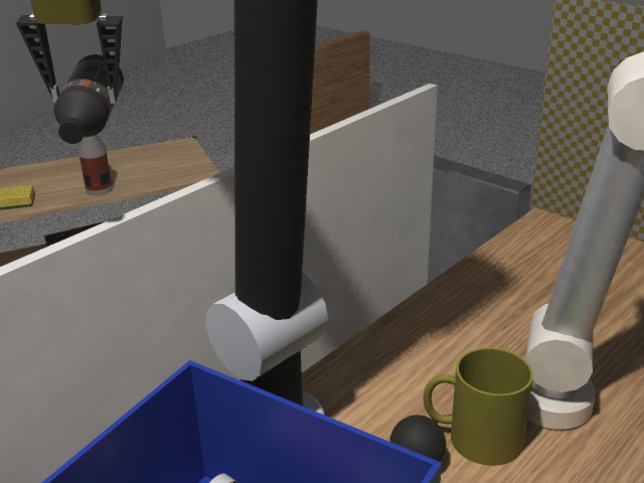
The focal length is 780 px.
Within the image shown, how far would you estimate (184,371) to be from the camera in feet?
2.764

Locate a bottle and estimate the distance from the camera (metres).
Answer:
[85,100], 0.973 metres

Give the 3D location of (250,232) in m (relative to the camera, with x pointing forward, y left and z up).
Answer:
(0.794, 0.073, 0.009)

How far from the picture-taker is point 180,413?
0.855 meters

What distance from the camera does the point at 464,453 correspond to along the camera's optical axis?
94.8 centimetres

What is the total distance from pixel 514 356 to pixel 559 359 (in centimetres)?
5.4

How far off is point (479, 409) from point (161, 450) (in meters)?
0.362

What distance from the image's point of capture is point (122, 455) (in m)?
0.786

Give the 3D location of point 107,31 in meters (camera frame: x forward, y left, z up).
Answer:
(0.962, 0.265, 0.258)

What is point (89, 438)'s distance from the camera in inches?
46.57

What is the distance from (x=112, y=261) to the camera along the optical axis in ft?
3.637

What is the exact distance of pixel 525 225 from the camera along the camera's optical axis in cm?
145.9

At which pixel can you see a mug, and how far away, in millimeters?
(486, 415), 902 millimeters

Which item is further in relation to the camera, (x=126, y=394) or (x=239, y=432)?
(x=126, y=394)

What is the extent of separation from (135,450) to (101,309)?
0.363 metres

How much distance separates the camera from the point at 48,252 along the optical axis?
1.032 m

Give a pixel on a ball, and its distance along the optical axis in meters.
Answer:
(420,436), 0.897 meters

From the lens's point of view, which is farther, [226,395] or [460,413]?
[460,413]

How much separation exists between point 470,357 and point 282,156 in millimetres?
382

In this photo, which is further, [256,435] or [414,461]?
[256,435]
